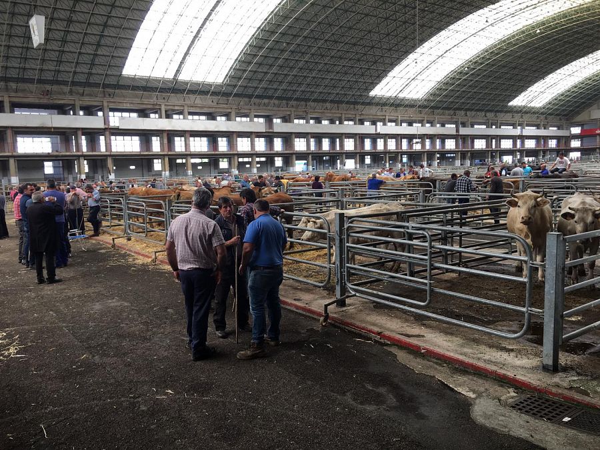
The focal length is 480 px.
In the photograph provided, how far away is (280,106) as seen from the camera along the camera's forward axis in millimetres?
65500

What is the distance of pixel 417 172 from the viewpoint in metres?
29.7

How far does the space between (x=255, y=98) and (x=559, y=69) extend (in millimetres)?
47305

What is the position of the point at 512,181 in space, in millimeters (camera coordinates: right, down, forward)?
(9229, -1912, 20812)

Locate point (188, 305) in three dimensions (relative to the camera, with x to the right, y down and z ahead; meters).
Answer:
(-1.44, 1.03, 6.16)

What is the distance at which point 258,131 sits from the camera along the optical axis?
6228cm

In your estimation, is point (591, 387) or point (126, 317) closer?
point (591, 387)

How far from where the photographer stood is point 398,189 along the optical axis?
20.6 metres

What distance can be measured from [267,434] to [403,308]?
3.23 meters

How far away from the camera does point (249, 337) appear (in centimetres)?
684

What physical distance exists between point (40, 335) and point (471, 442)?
612cm

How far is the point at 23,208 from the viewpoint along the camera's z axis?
1340 centimetres

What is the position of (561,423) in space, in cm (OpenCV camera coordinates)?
(231, 175, 423)

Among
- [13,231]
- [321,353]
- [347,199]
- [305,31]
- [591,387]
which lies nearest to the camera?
[591,387]

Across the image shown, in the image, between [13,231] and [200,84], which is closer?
[13,231]

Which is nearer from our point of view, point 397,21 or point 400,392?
point 400,392

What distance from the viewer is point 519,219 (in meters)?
8.47

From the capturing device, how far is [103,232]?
19.4 metres

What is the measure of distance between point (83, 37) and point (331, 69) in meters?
28.9

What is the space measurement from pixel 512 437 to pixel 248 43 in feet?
170

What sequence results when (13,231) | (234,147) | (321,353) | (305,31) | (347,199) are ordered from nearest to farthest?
(321,353), (347,199), (13,231), (305,31), (234,147)

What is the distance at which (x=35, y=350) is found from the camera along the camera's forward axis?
6496 millimetres

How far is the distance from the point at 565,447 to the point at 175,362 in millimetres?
4225
